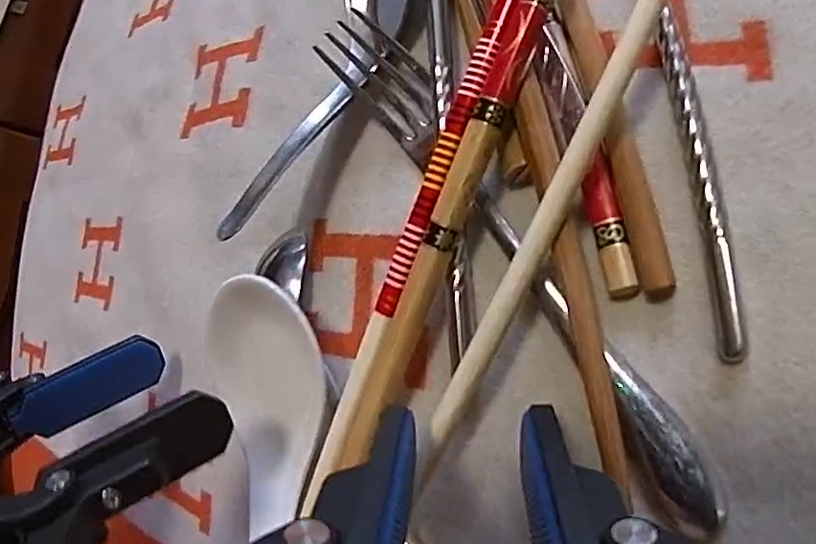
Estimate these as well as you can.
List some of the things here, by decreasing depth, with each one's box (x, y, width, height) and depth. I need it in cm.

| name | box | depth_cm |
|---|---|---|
| metal fork | [314, 23, 414, 513] | 16.2 |
| white plastic spoon | [206, 275, 120, 266] | 15.6 |

